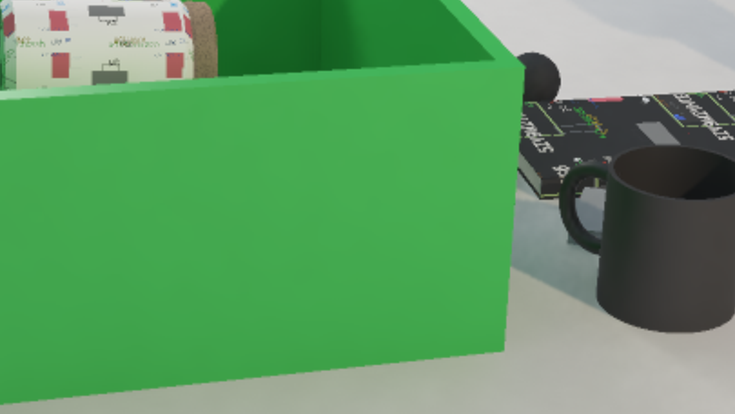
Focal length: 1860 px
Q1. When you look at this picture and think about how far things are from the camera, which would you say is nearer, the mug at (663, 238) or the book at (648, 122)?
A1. The mug is closer.

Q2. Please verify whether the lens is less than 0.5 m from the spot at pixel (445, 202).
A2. no

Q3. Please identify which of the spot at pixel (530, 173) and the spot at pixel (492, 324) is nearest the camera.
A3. The spot at pixel (492, 324) is in front.

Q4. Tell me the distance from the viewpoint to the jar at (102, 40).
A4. That's 1.106 m.

